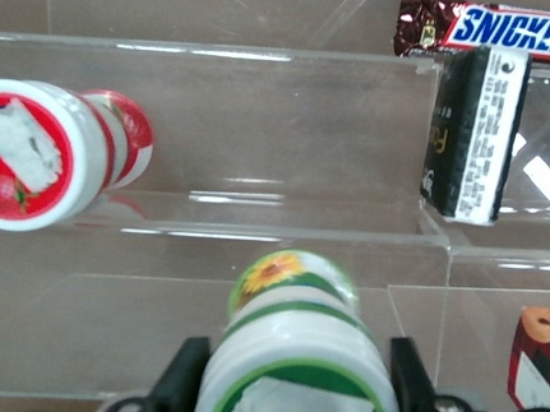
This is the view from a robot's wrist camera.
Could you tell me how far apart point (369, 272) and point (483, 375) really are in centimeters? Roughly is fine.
About 7 centimetres apart.

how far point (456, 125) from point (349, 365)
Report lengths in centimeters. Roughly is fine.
Just about 13 centimetres.

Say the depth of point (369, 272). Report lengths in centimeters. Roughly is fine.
Roughly 22 centimetres from the viewpoint.

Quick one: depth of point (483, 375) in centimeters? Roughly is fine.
Close to 22 centimetres.

